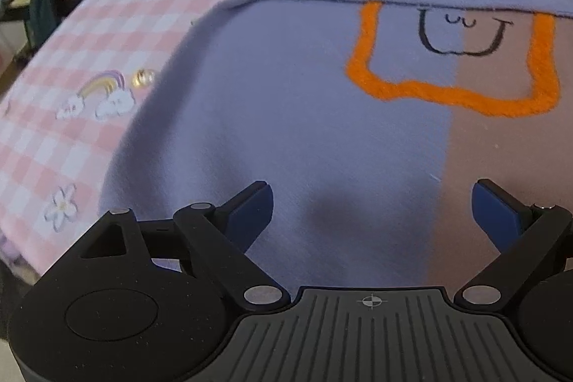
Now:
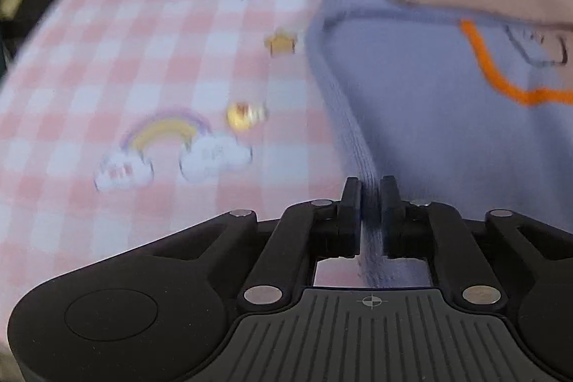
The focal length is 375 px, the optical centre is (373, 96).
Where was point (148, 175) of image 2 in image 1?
[81, 111]
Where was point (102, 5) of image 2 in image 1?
out of view
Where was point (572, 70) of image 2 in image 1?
[494, 62]
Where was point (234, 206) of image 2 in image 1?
[105, 140]
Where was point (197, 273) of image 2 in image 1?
on the gripper
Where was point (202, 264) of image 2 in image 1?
on the gripper
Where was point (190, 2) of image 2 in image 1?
out of view
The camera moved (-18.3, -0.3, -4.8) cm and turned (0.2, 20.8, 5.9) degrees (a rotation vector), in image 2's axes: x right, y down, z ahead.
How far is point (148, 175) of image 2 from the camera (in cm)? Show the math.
Match in image 1: (81, 111)
Lens distortion: too large to triangulate
Depth ≈ 18.7 cm
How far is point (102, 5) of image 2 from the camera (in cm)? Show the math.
Match in image 1: out of view, so can't triangulate
Depth ≈ 28.2 cm
